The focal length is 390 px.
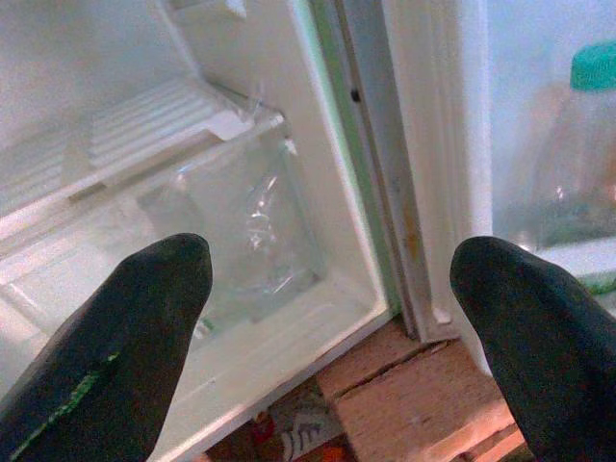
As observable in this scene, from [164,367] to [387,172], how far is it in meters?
0.242

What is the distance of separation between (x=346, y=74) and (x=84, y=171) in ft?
0.708

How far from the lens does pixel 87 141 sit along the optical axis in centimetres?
35.6

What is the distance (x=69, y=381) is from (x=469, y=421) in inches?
16.35

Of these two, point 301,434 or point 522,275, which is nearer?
point 522,275

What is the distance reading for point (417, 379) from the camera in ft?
1.390

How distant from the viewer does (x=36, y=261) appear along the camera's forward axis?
0.341 meters

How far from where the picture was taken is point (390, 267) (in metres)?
0.390

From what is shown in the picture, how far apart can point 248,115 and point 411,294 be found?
224 mm

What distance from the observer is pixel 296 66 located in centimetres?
29.1

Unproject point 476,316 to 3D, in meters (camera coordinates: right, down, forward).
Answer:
(0.040, 0.020, 0.093)

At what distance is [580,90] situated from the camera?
213 millimetres

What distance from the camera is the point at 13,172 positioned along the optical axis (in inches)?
13.78

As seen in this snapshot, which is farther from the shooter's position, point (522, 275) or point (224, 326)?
point (224, 326)

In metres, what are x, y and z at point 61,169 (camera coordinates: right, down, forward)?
(-0.207, -0.051, 0.320)

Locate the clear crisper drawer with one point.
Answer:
[230,231]

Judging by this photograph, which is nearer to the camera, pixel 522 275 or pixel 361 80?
pixel 522 275

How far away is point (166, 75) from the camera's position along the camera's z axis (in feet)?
1.708
